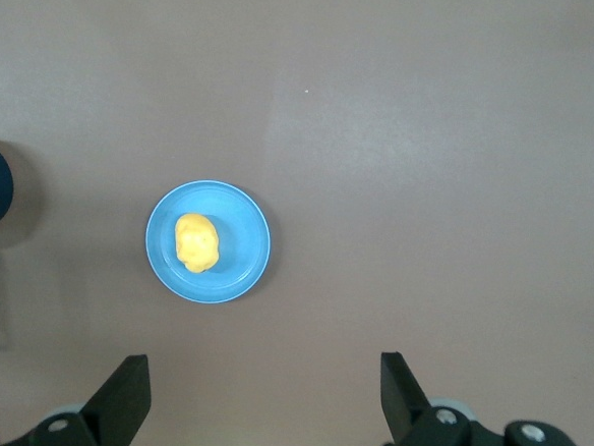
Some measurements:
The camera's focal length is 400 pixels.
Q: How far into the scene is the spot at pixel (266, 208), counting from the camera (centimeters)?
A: 63.2cm.
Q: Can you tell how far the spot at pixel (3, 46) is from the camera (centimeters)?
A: Maybe 59.8cm.
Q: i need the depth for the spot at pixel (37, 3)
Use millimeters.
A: Around 590mm.
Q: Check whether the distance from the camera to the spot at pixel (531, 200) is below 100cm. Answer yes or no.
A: yes
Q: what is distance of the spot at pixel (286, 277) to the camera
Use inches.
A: About 25.5in from the camera.
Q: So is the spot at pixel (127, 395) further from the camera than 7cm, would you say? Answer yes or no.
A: yes
